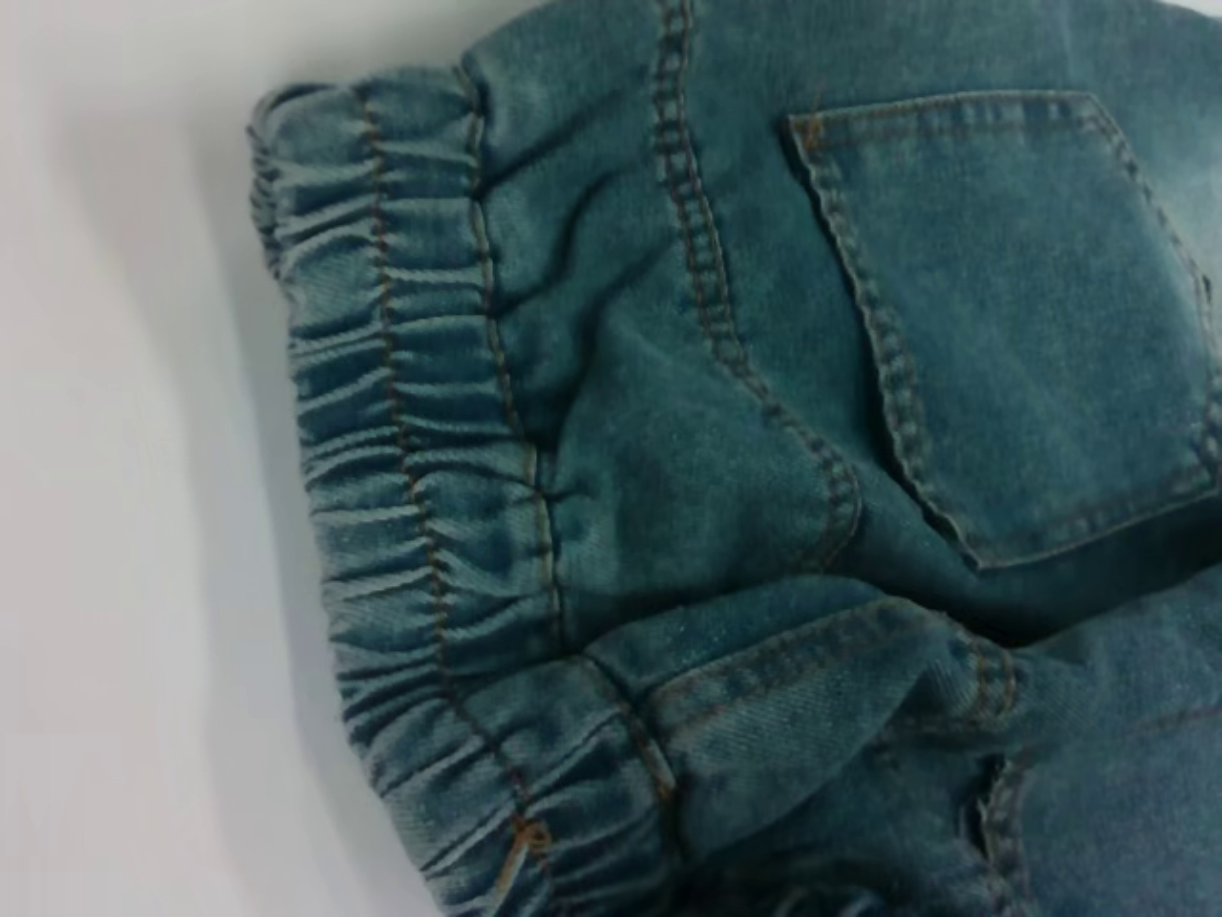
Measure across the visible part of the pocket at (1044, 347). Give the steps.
Real size ≈ 12.4 cm
Edge pixels: (963, 93), (1105, 535)
Size in pixels = √((1105 - 963)² + (535 - 93)²) = 464 px
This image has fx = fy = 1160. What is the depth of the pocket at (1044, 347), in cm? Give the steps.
Depth = focal length · real size / size in pixels = 1160 · 12.4 / 464 = 31.0 cm
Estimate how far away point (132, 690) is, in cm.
19.7
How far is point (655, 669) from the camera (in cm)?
23.1
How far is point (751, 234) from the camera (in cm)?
27.2
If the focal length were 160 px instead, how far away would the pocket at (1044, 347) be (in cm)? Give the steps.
Depth = focal length · real size / size in pixels = 160 · 12.4 / 464 = 4.3 cm
